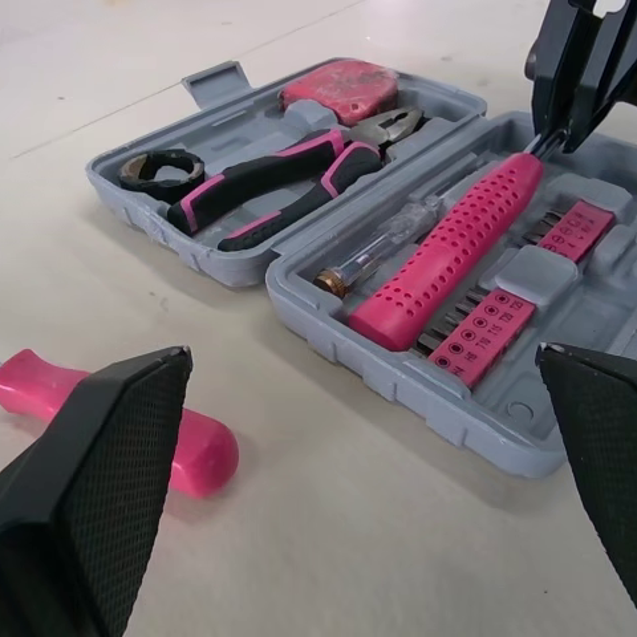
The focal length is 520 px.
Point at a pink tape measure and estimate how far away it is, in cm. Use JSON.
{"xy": [340, 90], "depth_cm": 30.9}
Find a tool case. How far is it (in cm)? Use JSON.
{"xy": [435, 398], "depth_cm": 15.6}
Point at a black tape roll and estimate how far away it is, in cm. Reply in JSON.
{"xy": [161, 169], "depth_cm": 27.1}
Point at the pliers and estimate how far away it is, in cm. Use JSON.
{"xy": [276, 179], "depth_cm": 25.7}
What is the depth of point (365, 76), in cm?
31.8
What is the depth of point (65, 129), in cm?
33.5
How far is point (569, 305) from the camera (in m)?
0.201
